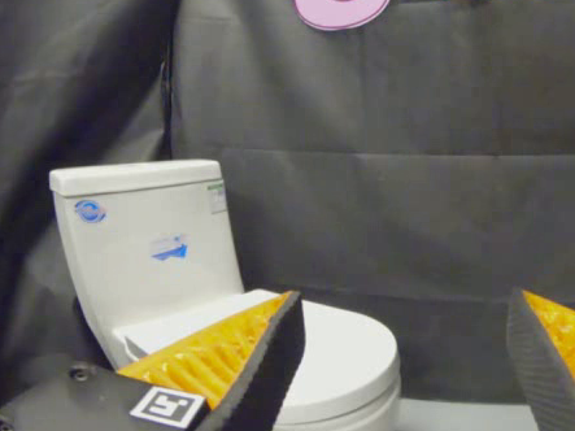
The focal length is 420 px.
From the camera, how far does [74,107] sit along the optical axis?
866 mm

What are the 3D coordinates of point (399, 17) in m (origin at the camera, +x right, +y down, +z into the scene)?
(0.210, -0.459, 0.752)

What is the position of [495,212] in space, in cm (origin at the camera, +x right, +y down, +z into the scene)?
(40.0, 0.3, 76.1)

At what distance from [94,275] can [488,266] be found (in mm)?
743

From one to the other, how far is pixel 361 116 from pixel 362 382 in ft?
1.983

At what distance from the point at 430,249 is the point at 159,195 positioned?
54.8 cm

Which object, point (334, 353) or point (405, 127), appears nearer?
point (334, 353)

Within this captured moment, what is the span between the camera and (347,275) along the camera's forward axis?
0.960 metres

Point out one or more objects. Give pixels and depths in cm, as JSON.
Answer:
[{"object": "toilet", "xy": [188, 287], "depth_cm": 82.8}]

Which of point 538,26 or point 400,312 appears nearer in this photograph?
point 538,26

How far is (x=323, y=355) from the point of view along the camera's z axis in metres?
0.590

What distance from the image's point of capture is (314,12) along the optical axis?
0.854 metres

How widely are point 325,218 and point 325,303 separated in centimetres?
24.1

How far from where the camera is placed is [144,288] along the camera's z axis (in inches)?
29.29

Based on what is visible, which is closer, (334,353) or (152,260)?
(334,353)

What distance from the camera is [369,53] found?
2.667 feet

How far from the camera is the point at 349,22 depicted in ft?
2.672

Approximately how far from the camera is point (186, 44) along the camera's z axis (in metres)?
1.019
